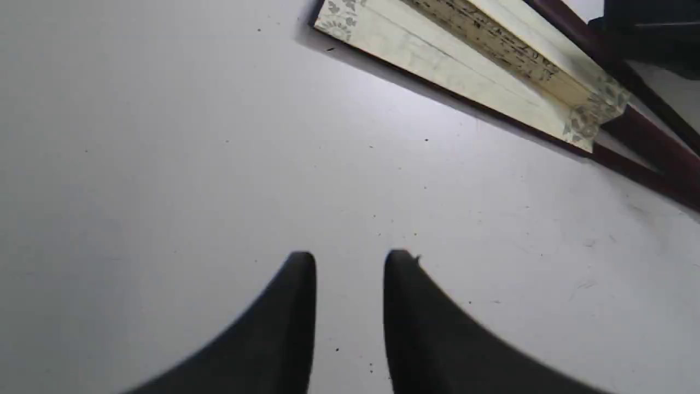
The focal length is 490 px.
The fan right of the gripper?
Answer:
Yes
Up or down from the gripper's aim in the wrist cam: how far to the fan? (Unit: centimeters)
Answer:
3.2 centimetres up
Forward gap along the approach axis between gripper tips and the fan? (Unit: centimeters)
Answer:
22.1 centimetres
